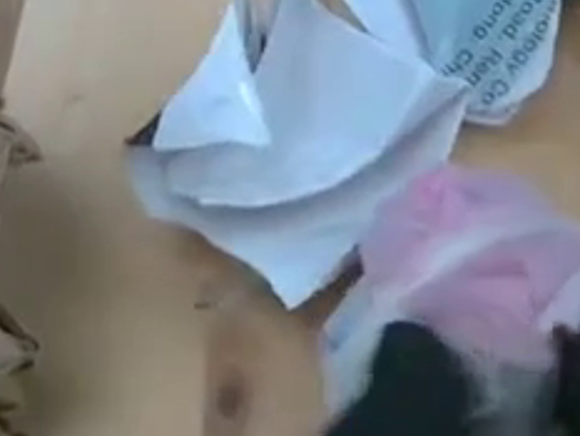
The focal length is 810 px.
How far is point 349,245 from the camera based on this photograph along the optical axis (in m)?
0.13

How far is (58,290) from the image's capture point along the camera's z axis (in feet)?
0.49

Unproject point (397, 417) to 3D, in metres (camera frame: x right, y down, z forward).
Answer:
(0.010, 0.019, 0.077)

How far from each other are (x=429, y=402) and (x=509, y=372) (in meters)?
0.02

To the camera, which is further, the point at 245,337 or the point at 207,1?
the point at 207,1

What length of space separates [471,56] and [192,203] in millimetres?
55

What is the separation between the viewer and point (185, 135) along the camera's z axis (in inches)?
5.10

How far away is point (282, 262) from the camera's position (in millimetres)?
132

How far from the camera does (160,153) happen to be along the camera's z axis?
13.3cm

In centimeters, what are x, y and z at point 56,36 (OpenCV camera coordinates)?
(-4.7, -3.7, 17.8)

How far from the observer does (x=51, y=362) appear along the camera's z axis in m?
0.14

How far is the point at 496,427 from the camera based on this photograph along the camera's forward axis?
9.7 cm

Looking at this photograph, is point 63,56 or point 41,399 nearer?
point 41,399

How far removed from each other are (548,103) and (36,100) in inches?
3.95

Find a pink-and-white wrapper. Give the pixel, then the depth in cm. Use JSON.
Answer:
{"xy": [484, 250], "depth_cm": 10.7}

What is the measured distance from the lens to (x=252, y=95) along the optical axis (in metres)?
0.13

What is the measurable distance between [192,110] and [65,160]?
4.2cm

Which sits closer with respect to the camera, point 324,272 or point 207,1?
point 324,272
